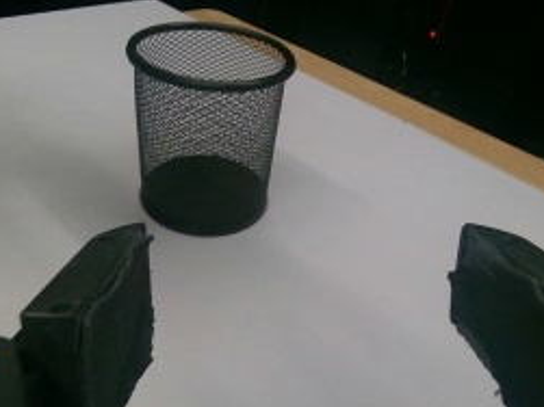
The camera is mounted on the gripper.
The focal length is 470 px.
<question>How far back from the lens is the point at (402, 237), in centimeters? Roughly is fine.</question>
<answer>31</answer>
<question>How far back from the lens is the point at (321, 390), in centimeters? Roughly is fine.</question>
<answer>21</answer>
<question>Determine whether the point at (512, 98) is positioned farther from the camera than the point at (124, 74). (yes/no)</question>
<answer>yes</answer>
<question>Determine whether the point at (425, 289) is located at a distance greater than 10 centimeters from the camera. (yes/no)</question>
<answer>yes</answer>
